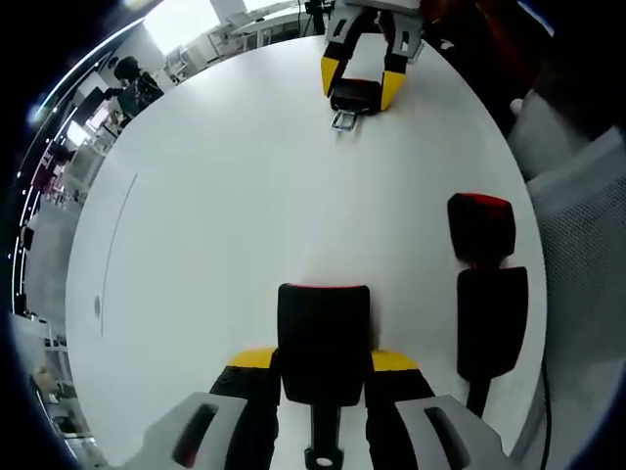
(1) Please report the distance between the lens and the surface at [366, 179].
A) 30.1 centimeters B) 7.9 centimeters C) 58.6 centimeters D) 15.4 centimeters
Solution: D) 15.4 centimeters
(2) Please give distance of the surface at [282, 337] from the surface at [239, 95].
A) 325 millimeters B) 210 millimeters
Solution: A) 325 millimeters
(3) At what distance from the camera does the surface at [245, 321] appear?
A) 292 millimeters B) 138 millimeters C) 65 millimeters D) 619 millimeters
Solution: B) 138 millimeters
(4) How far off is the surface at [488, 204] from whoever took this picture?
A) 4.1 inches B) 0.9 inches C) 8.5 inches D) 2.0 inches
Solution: A) 4.1 inches
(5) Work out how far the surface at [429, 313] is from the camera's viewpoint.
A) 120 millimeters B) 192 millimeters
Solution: A) 120 millimeters
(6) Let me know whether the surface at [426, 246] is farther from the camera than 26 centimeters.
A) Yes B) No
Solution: B) No
